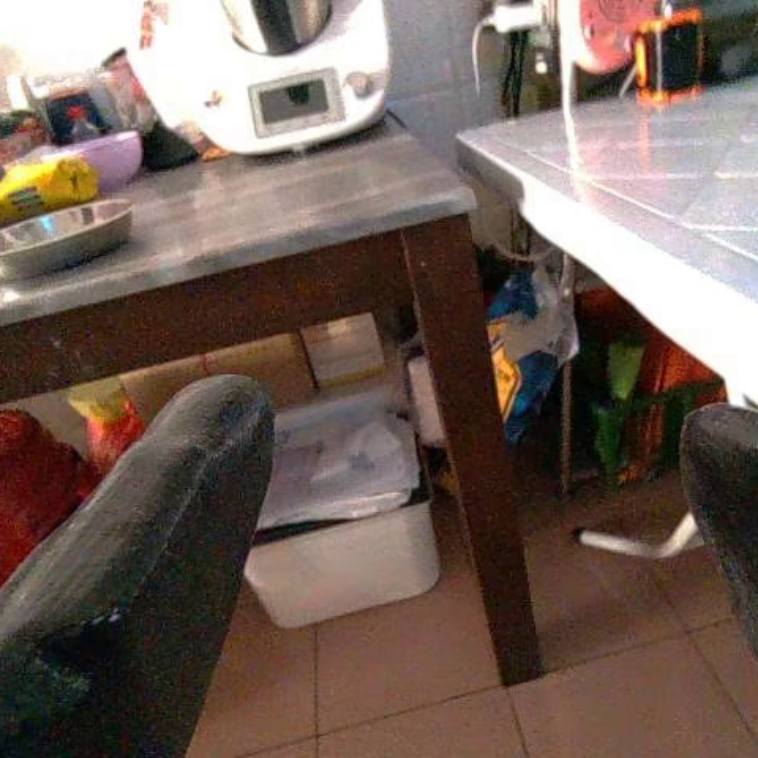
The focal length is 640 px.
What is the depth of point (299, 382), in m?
1.092
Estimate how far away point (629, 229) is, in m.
0.371
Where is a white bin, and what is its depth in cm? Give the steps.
Location: (337, 569)
Edges: (256, 592), (434, 544)
Size in pixels = √((434 − 256)² + (592 − 544)²) = 184 px
Real size ≈ 28.6 cm
Depth = focal length × real size / size in pixels = 640 × 28.6 / 184 = 99.5 cm
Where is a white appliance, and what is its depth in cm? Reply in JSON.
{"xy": [261, 98], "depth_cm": 82.9}
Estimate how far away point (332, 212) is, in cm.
55.6
